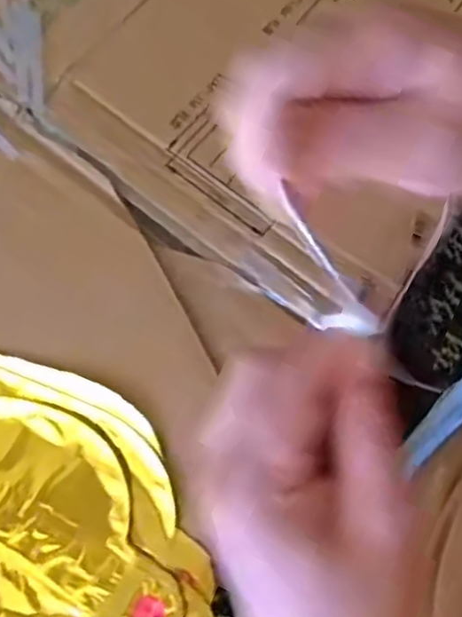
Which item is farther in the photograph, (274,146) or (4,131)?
(4,131)

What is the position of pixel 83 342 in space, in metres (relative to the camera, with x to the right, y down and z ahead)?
(-0.076, 0.016, 0.358)

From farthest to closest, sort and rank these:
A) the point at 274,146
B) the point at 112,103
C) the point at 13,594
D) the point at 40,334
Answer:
the point at 112,103 → the point at 40,334 → the point at 13,594 → the point at 274,146

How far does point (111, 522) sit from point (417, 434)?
0.982ft

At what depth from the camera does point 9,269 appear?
37.9 centimetres

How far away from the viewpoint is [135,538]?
0.327 m

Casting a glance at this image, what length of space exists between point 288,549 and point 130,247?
0.218 meters

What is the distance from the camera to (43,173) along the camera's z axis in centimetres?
39.6

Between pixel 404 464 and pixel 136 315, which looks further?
pixel 404 464

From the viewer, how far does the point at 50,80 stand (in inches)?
16.21

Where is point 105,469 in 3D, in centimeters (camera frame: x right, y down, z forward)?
(-6.0, 7.7, 33.7)

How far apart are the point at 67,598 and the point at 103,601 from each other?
0.055 ft

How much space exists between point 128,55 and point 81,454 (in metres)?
0.241

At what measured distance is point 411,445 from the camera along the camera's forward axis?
1.767ft

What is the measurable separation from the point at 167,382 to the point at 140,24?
23.4 cm

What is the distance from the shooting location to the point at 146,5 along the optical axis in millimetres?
422

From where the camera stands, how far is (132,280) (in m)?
0.366

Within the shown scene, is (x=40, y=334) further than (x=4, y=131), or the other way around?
(x=4, y=131)

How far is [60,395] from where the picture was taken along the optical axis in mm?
350

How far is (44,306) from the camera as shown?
0.369 metres

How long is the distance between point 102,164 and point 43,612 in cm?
23.5

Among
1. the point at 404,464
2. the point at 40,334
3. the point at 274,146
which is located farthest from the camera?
the point at 404,464

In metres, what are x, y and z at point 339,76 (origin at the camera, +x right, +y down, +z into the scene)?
(0.029, -0.063, 0.169)
